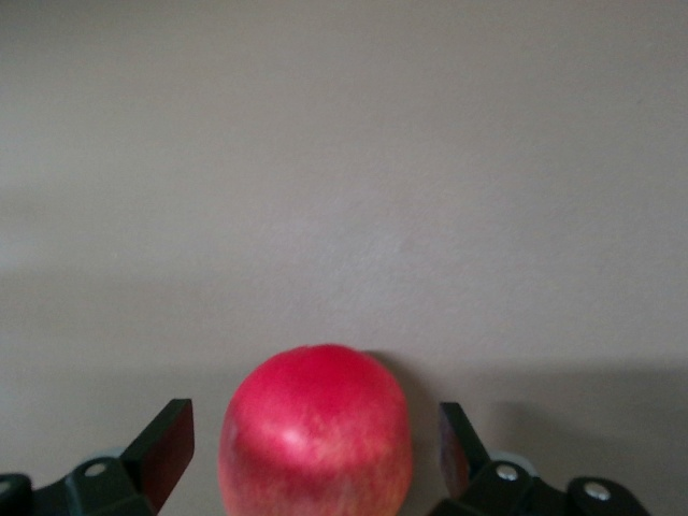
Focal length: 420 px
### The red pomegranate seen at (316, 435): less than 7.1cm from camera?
no

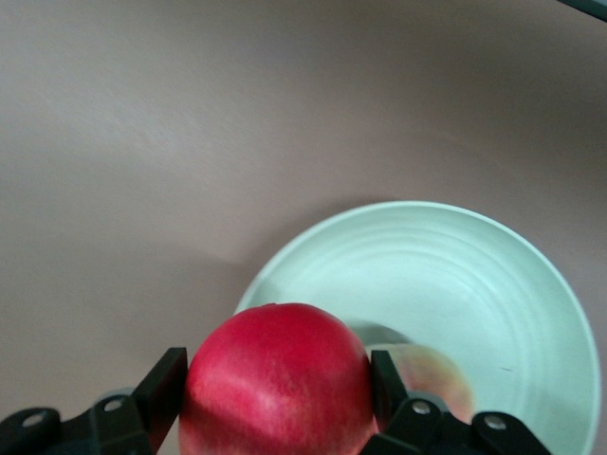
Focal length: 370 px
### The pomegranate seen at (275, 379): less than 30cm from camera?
yes

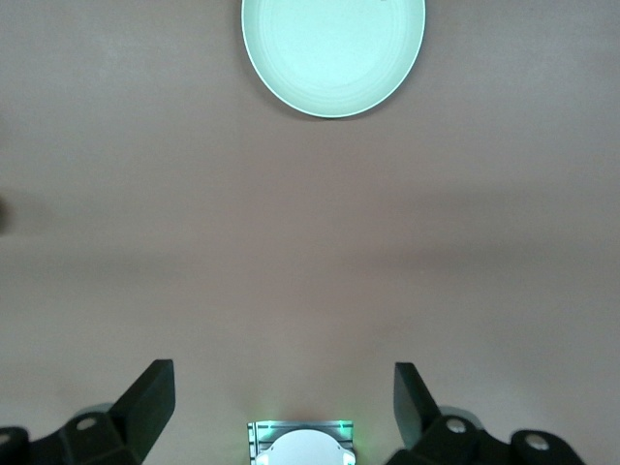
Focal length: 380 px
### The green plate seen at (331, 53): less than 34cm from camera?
no

